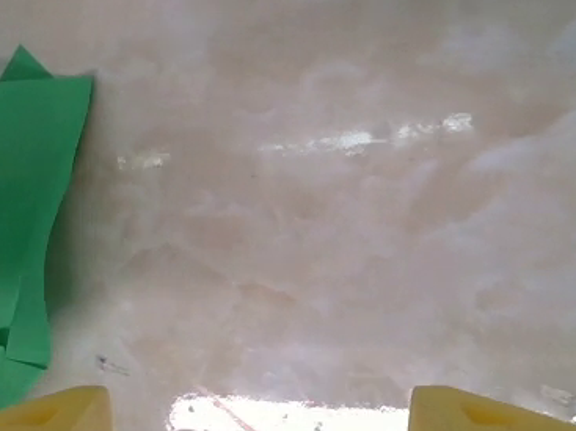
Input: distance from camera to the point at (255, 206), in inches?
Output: 7.4in
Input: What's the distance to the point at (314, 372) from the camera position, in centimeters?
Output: 19.2cm
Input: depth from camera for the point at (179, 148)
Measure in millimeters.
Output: 192mm
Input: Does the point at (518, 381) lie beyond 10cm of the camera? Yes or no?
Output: yes
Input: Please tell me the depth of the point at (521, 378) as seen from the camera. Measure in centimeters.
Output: 17.2cm
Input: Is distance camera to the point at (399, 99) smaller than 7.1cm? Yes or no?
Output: no
